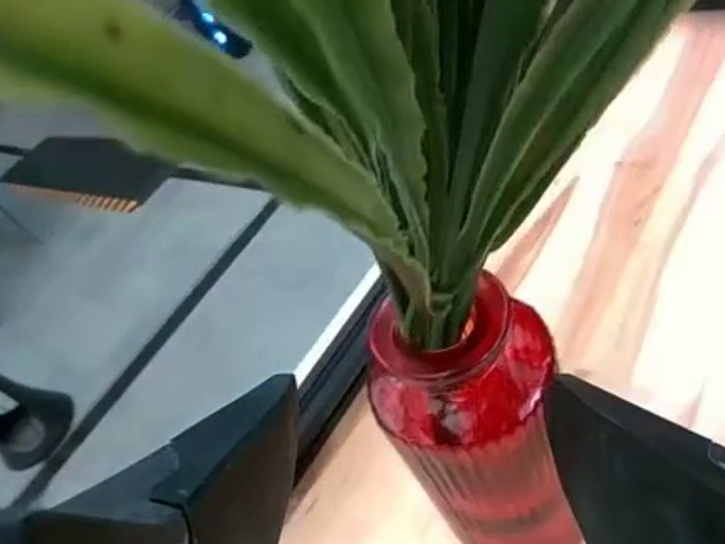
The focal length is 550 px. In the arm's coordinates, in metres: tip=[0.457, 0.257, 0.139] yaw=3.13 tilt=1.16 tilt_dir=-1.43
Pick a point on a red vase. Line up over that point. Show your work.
Red vase: at (475, 418)
Going straight down, the gripper lands at: (455, 471)
Error right in the picture ≈ 0.007 m
Error up in the picture ≈ 0.009 m
Picture right, in the arm's axes = (cos(yaw), sin(yaw)) = (cos(3.13), sin(3.13)) = (-1.000, 0.012)
Picture up, in the arm's axes = (-sin(yaw), cos(yaw)) = (-0.012, -1.000)
Move = error right × picture right + error up × picture up = 0.007 × (-1.000, 0.012) + 0.009 × (-0.012, -1.000) = (-0.007, -0.009) m
Target = tip + move = (0.457, 0.257) + (-0.007, -0.009) = (0.450, 0.248) m
Distance to move = √((-0.007)² + (-0.009)²) = 0.011 m
Lined up to begin with (within 0.02 m)? 0.011 < 0.02, so yes
